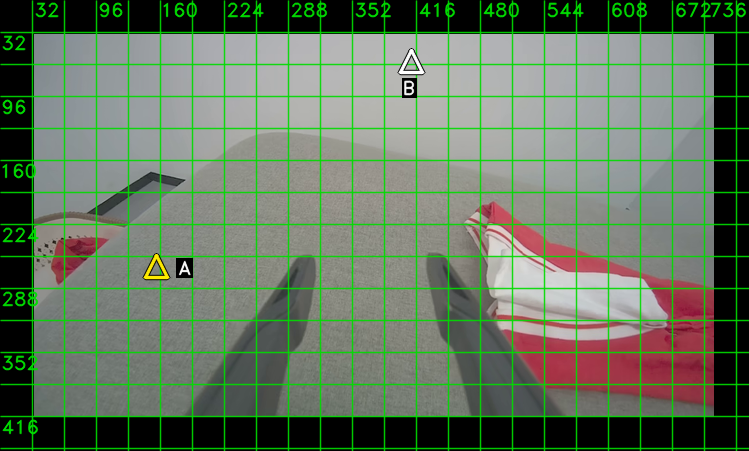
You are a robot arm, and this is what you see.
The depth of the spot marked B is 23.3 inches.
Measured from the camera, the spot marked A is 9.2 inches away.
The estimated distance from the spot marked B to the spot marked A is 23.4 inches.
